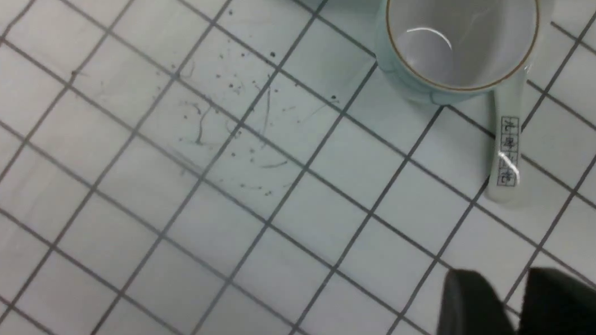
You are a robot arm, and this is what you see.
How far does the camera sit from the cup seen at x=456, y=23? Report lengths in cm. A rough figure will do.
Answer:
31 cm
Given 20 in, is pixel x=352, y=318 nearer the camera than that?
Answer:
yes
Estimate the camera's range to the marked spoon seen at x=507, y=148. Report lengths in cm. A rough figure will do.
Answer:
30 cm
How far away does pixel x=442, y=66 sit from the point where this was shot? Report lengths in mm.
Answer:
314 mm
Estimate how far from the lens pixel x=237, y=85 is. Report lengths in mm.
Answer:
312 mm
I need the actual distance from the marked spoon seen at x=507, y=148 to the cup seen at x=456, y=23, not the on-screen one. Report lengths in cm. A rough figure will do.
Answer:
8 cm
